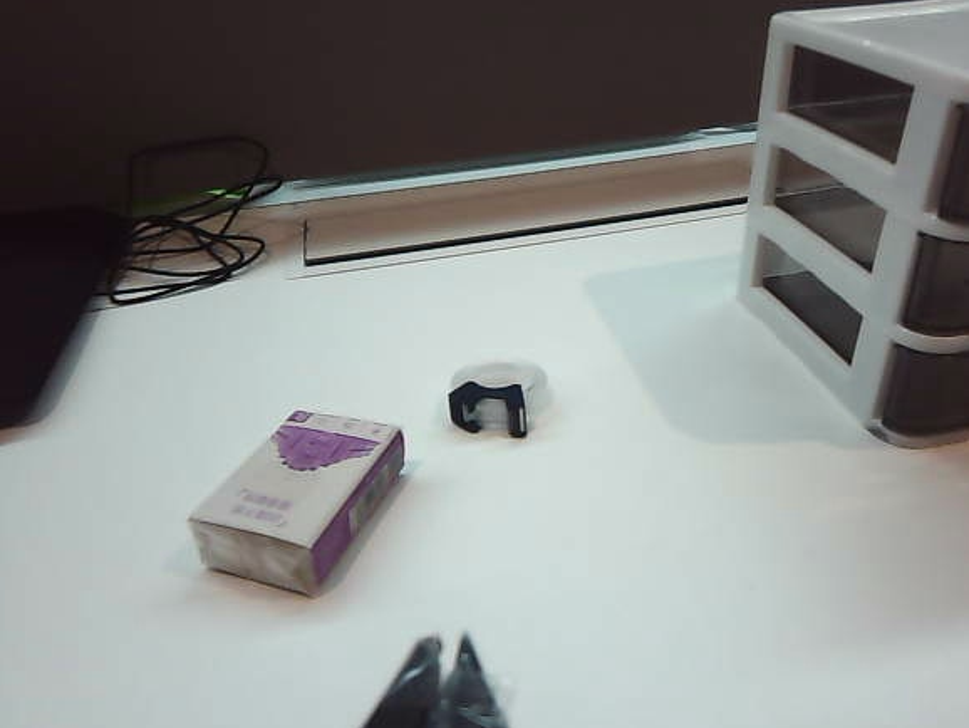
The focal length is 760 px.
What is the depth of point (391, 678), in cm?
25.6
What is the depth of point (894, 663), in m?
0.249
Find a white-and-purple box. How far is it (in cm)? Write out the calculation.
Position in the image: (282, 520)
Endpoints: (239, 574), (351, 417)
Size in pixels = √((351 − 239)² + (574 − 417)²) = 193 px
Actual size ≈ 7.7 cm
Distance from the camera = focal length × actual size ÷ size in pixels = 760 × 7.7 ÷ 193 = 30.3 cm
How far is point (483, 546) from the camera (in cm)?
30.4
